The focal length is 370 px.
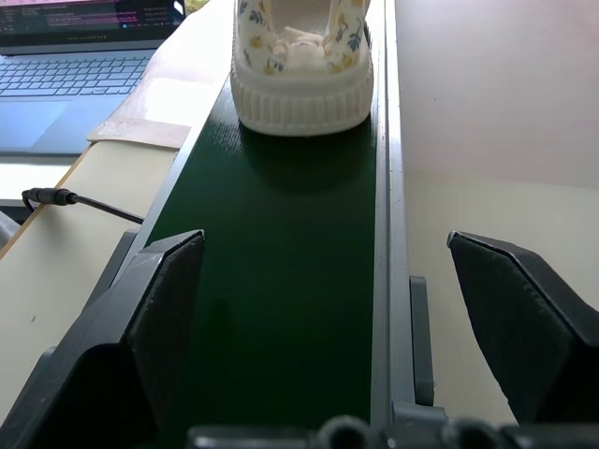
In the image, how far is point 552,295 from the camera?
0.216 ft

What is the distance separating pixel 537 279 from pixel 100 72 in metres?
0.555

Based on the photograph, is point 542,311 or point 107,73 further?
point 107,73

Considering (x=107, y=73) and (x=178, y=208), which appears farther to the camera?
(x=107, y=73)

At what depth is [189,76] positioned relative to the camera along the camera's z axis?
1.049 ft

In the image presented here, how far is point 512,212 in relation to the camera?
0.606ft

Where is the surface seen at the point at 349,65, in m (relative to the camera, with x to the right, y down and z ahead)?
(0.020, -0.063, 0.142)

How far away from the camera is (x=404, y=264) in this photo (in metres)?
0.111

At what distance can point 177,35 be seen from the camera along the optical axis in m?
0.364

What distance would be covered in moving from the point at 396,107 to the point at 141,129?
0.202m

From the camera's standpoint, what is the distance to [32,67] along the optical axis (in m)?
0.515

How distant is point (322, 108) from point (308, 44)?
2.5 centimetres

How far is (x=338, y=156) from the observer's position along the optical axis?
147 millimetres

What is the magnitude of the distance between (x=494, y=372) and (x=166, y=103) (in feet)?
0.978

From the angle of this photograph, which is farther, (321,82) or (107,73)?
(107,73)

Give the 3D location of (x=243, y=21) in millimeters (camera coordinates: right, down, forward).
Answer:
(-21, -78, 138)

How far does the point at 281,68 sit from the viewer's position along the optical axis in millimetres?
140
